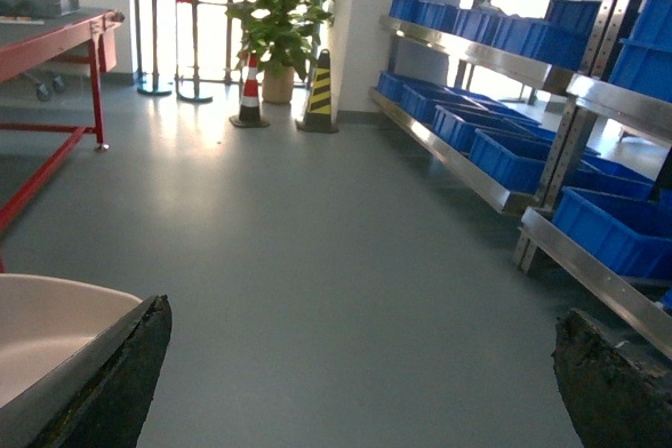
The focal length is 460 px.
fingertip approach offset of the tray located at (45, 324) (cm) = 13
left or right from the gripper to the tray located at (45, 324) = left
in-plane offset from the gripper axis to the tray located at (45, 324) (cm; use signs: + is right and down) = (-18, 15)
